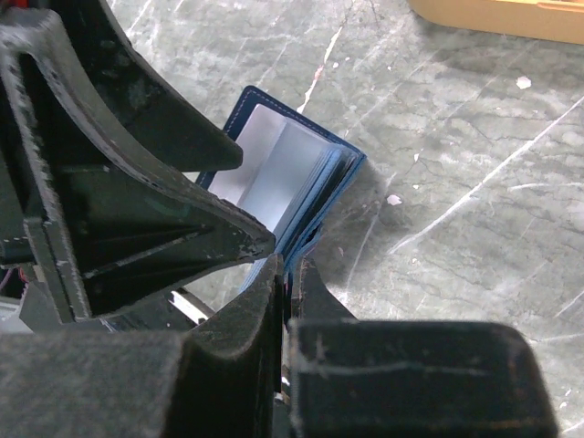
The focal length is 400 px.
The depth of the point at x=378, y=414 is 2.9 cm.
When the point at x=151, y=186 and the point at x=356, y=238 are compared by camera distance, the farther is the point at x=356, y=238.
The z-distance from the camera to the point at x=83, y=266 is 13.7 cm.
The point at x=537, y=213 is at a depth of 20.6 cm.
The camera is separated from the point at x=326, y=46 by 26.0 cm.
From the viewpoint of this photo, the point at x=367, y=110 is 24.8 cm away.
